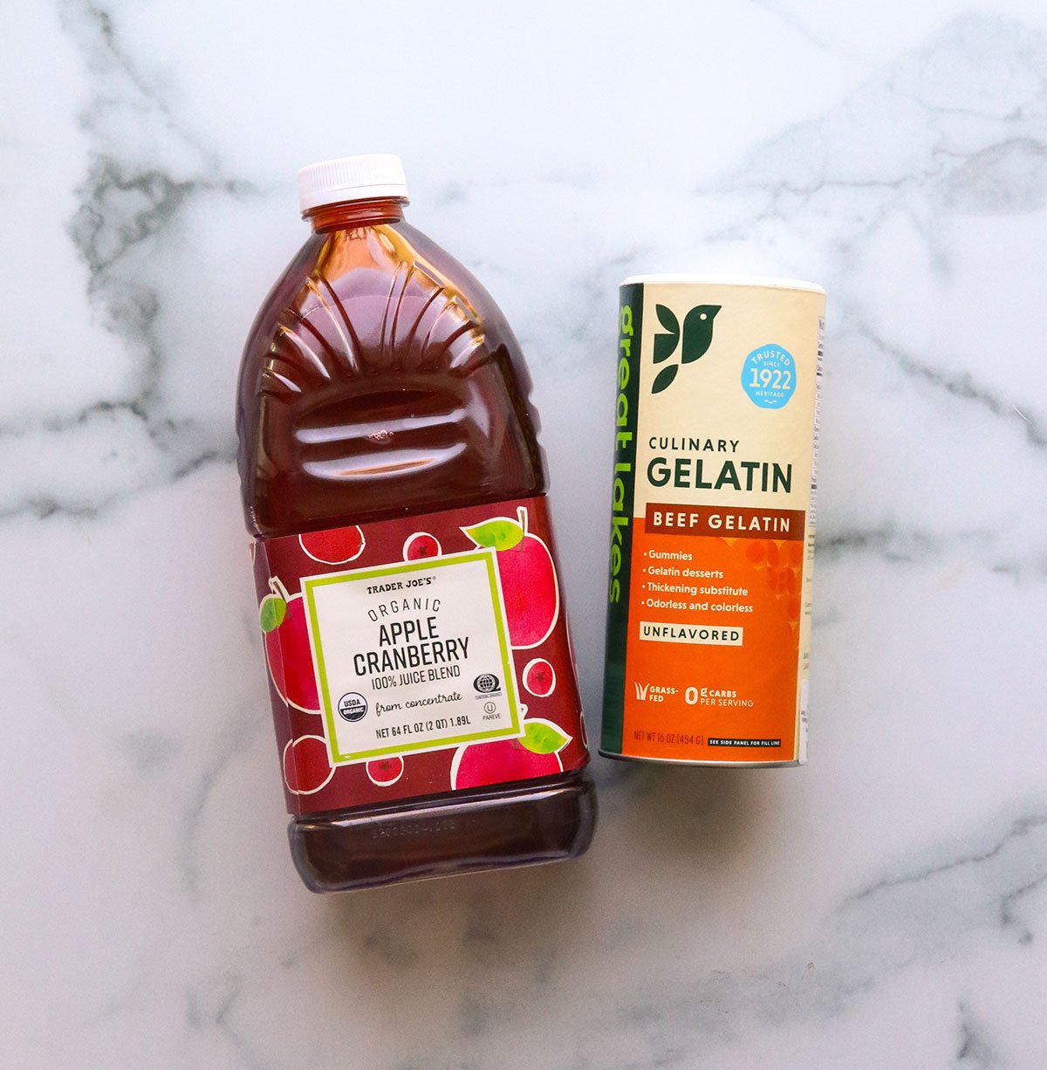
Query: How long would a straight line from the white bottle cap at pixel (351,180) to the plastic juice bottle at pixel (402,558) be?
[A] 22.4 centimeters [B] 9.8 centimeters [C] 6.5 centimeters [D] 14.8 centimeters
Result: D
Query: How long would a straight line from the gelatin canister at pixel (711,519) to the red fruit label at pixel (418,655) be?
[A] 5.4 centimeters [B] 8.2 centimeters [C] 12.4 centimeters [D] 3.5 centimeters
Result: C
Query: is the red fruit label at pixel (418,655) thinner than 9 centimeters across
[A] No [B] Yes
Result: A
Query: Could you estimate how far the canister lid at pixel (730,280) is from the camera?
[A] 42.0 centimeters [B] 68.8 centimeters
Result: B
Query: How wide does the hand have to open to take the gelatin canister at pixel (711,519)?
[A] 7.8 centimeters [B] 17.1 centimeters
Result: A
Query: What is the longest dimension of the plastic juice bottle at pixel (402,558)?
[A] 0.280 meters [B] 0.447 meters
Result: A
